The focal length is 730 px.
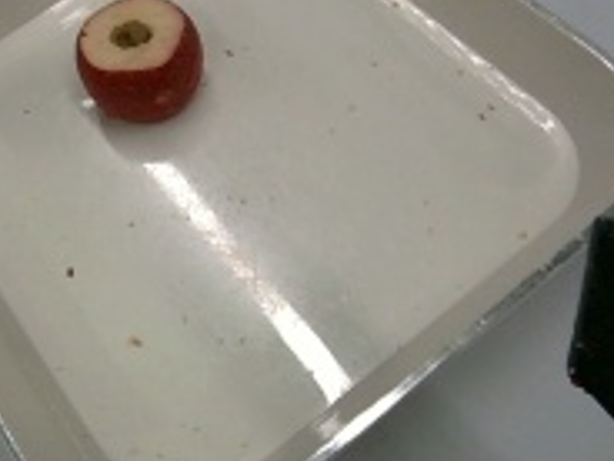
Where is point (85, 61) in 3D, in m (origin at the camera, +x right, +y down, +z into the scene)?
(-0.053, -0.040, 0.165)

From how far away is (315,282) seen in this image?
0.537 ft

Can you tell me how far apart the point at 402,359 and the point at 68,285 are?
7.6 cm

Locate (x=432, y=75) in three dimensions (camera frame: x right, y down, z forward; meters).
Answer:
(0.031, -0.039, 0.188)

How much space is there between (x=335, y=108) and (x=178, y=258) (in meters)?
0.055

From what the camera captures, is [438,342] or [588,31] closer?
[438,342]

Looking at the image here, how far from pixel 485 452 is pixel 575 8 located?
0.386 feet

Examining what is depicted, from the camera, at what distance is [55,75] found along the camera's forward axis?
18.8 cm

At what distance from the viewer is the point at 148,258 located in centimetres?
16.5

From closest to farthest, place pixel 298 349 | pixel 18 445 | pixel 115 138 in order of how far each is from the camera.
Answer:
pixel 18 445, pixel 298 349, pixel 115 138

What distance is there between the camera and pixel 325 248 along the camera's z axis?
0.167 meters

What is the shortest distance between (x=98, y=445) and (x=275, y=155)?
0.078m

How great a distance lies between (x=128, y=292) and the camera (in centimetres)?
16.2

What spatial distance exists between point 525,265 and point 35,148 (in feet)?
0.389

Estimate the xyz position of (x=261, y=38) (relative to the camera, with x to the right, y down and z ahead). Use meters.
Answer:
(-0.012, -0.051, 0.193)

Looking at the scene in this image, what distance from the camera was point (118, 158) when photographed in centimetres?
17.7

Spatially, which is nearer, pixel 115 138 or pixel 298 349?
pixel 298 349

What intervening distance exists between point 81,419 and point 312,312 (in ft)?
0.178

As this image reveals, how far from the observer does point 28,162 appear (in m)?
0.176

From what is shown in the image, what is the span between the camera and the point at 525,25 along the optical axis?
0.178 m

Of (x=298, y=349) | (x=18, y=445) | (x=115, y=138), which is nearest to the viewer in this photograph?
(x=18, y=445)

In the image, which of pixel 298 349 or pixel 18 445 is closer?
pixel 18 445

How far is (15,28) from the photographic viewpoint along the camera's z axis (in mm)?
195
